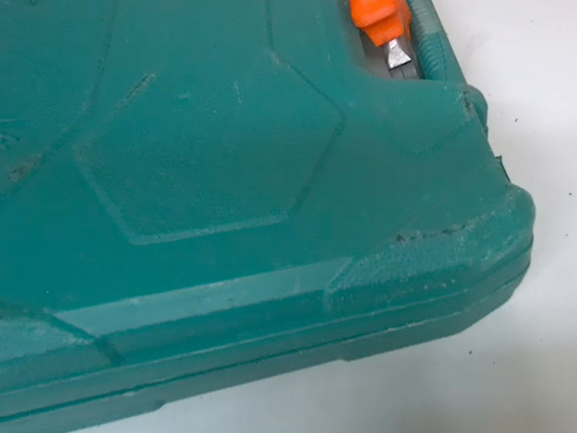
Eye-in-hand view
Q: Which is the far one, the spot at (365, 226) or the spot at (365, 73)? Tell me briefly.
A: The more distant is the spot at (365, 73).
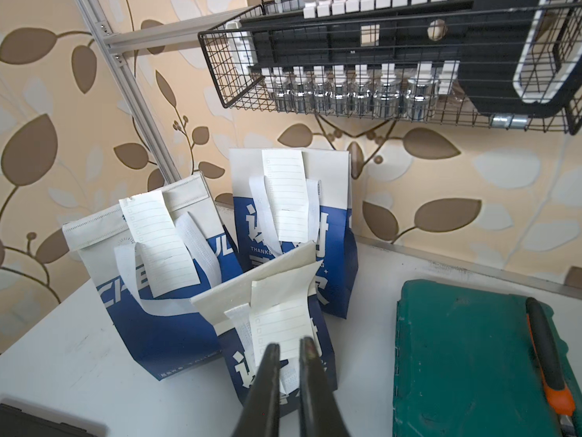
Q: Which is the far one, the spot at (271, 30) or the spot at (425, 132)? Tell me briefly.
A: The more distant is the spot at (425, 132).
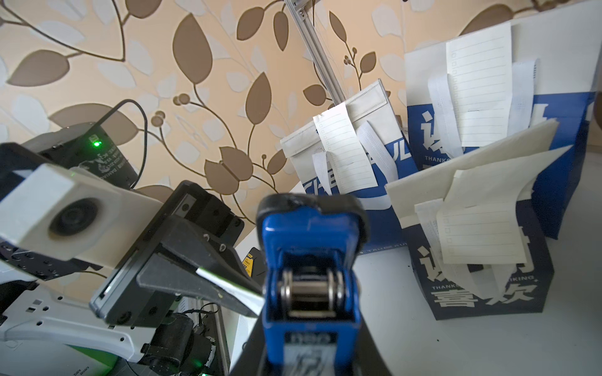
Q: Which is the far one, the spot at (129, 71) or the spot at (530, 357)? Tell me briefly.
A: The more distant is the spot at (129, 71).
